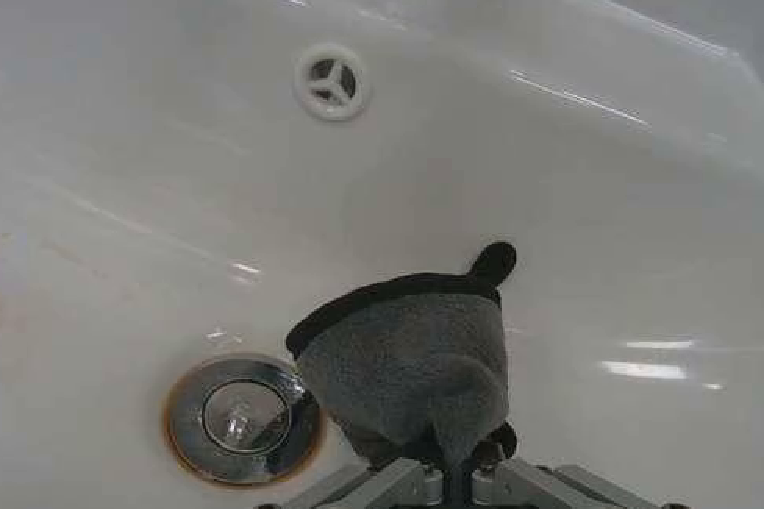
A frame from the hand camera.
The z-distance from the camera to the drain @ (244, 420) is 9.3 inches.
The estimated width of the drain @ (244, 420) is 2.3 inches.
